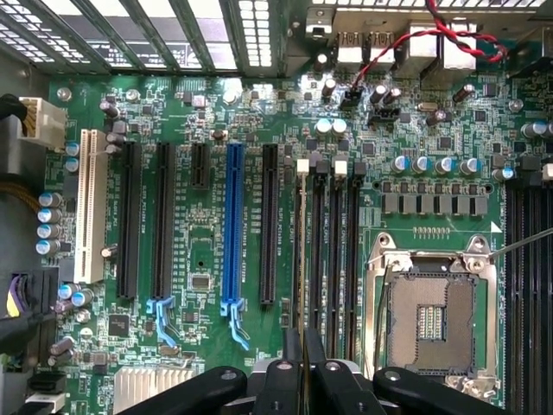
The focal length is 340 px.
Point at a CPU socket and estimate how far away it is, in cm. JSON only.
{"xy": [433, 316], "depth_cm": 19.7}
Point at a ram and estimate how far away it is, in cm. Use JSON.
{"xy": [299, 258], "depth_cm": 19.8}
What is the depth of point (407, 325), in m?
0.197
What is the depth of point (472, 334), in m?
0.197
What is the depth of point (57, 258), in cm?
20.0
